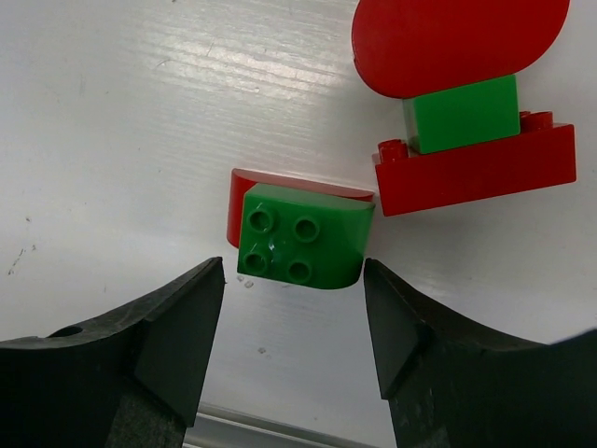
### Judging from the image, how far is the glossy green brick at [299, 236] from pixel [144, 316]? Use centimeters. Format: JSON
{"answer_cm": 5.7}

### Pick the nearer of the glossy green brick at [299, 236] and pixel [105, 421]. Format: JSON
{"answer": "pixel [105, 421]"}

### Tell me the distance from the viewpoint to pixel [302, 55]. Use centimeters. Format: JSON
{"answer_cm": 14.6}

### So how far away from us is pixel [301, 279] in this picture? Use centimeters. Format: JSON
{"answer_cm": 13.1}

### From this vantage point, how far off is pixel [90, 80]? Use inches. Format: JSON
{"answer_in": 6.3}

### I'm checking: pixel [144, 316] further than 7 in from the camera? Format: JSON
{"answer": false}

